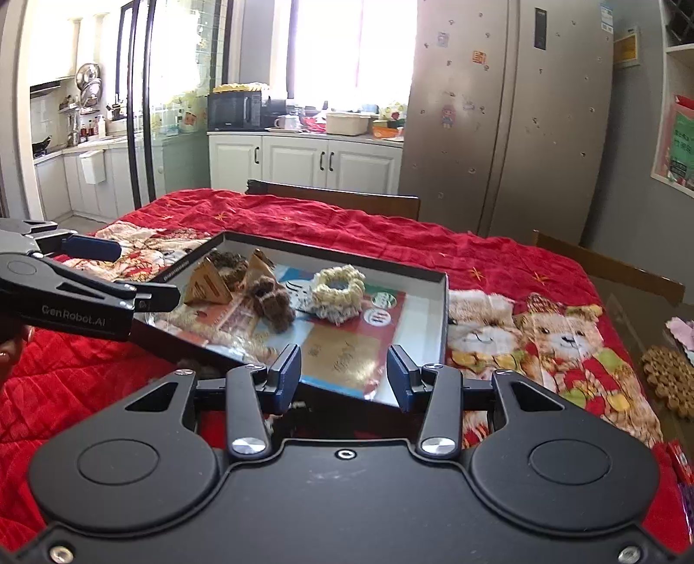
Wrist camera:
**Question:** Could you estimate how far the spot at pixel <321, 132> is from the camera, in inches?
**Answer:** 71.9

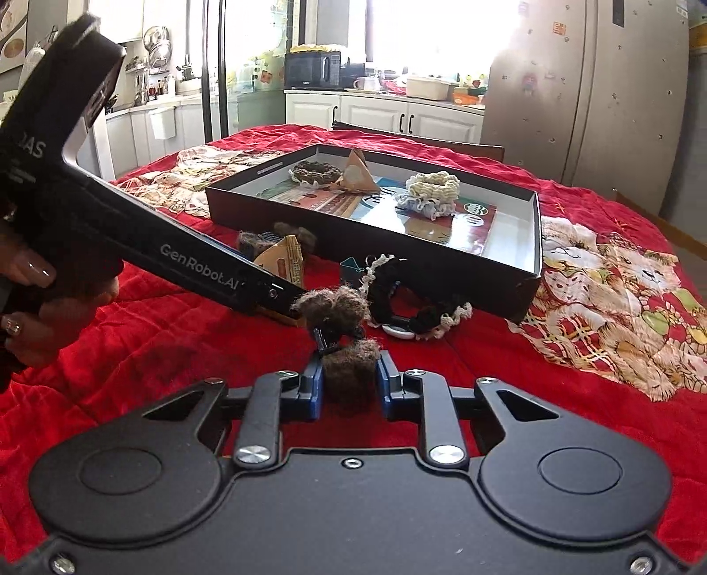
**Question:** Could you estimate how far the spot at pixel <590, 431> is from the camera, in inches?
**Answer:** 2.1

